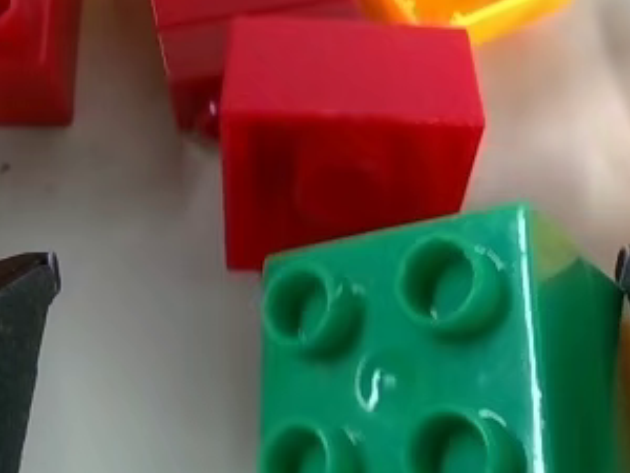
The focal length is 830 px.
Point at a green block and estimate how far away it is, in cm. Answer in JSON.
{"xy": [433, 381], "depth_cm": 8.3}
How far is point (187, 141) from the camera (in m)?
0.13
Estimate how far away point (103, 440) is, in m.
0.11
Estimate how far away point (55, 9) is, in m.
0.12
